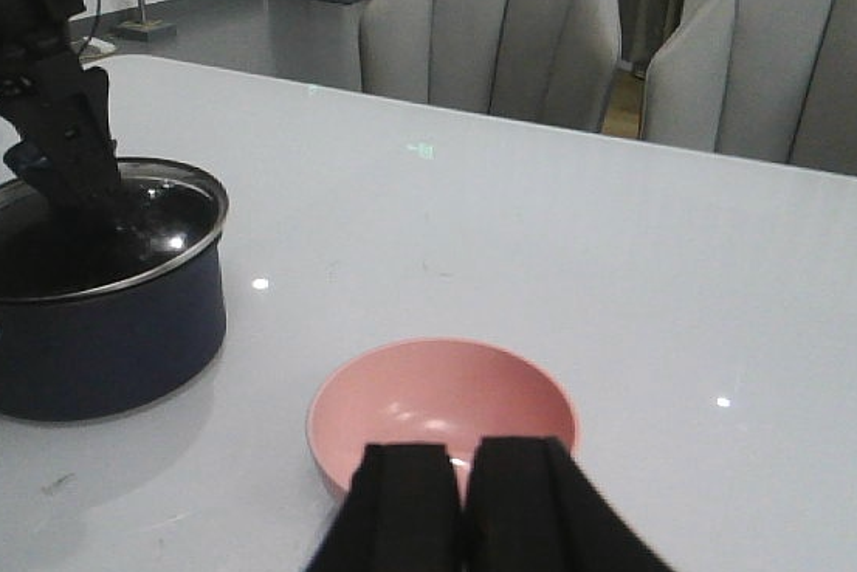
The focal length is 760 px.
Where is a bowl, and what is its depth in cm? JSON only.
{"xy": [451, 392], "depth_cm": 44.0}
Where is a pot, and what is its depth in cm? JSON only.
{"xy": [79, 323], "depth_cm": 40.4}
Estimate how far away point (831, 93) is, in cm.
118.5
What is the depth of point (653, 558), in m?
0.080
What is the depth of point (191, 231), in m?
0.464
